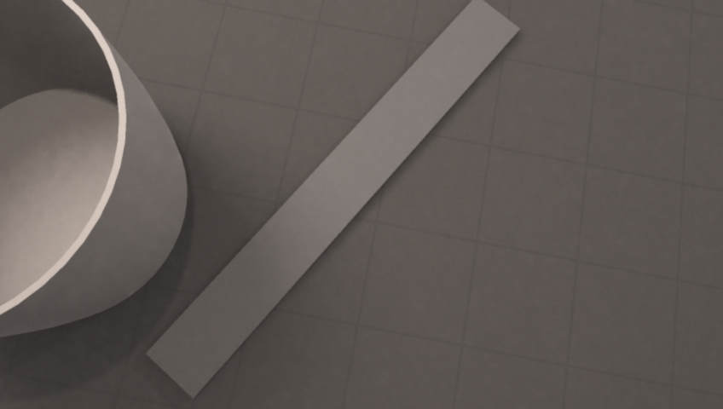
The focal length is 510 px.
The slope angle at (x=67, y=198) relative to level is 0°.
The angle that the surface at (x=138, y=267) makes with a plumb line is 5°.
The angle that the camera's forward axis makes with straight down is 12°.
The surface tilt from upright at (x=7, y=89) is 9°.
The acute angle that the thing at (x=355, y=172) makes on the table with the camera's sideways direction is 49°.
